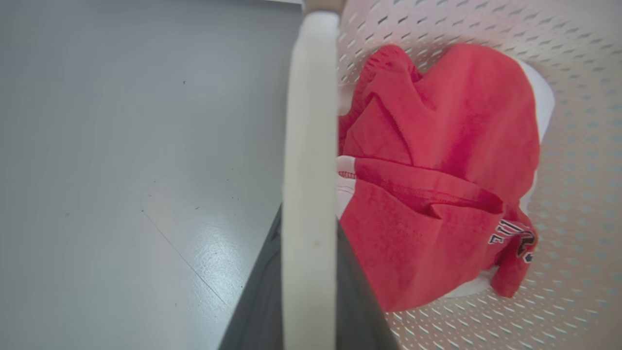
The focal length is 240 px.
By my estimate, point x=179, y=144 is 8.5 inches from the camera.
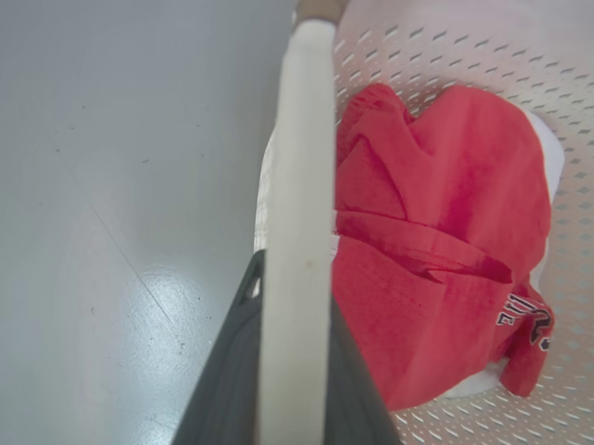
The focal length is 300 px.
By my estimate, point x=138, y=372 is 7.7 inches from the camera.
